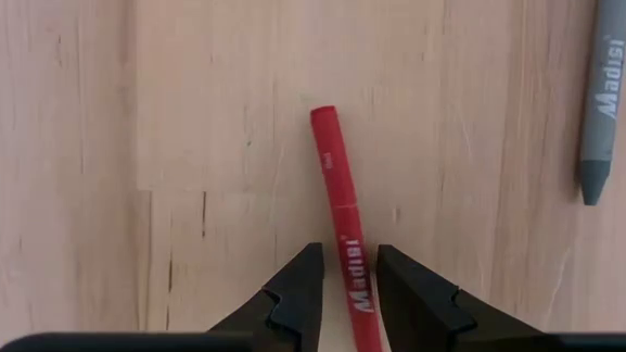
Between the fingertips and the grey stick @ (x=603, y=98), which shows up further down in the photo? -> The fingertips.
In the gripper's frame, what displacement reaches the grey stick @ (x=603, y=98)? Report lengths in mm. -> 70 mm right; 47 mm up; 7 mm forward.
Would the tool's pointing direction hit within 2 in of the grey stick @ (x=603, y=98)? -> No.
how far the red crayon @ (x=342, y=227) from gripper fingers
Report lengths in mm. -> ~17 mm.
